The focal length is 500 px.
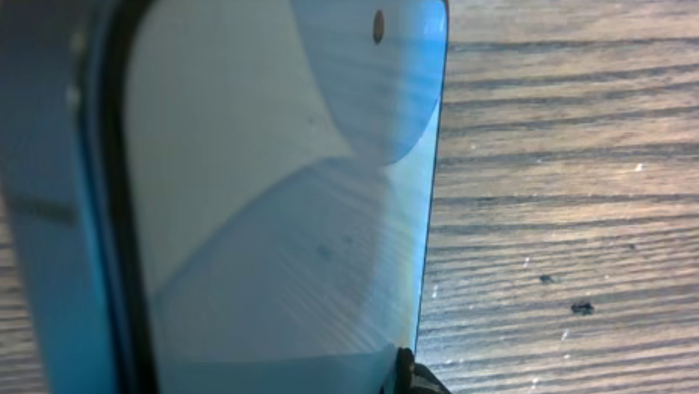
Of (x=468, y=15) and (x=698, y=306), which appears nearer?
(x=468, y=15)

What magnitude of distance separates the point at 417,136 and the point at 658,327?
0.080 meters

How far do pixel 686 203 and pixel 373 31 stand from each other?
0.079 meters

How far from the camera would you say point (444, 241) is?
103 mm

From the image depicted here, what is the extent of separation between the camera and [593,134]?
99mm

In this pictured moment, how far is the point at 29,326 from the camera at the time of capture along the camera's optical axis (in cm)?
9.5

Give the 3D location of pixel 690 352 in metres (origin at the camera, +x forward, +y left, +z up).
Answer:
(0.124, -0.084, -0.038)

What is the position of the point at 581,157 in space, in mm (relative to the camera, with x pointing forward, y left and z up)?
(101, -46, 8)

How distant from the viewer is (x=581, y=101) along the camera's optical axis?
0.317 ft

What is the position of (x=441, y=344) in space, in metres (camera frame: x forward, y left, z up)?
(0.112, -0.021, -0.033)

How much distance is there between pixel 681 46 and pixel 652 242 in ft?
0.136

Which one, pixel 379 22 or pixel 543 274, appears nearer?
pixel 379 22

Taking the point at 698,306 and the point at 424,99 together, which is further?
the point at 698,306

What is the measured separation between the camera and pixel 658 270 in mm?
114

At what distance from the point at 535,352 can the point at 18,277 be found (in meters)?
0.112

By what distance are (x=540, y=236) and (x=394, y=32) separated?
5.4 centimetres

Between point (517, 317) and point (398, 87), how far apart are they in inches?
2.39

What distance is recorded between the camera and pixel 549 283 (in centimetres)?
11.1

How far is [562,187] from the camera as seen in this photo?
10.3 cm

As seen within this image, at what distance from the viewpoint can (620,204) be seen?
106 millimetres

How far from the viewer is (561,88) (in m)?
0.095
